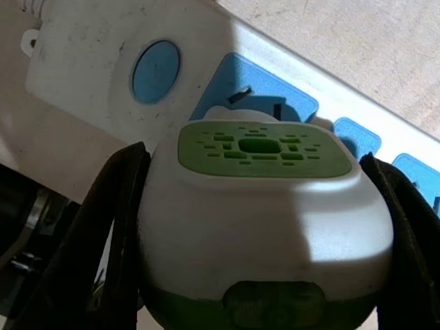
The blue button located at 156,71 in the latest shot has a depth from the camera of 163 mm.
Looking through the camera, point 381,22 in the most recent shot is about 183 mm away.
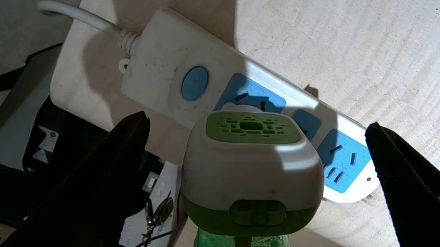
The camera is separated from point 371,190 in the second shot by 179 mm.
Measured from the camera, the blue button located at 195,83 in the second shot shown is 163 mm away.
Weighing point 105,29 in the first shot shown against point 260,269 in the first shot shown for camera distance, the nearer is point 260,269 in the first shot shown.
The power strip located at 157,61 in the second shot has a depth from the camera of 161 mm.
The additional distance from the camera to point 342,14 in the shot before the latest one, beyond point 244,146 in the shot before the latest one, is 79 mm.
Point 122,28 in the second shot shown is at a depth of 184 mm.
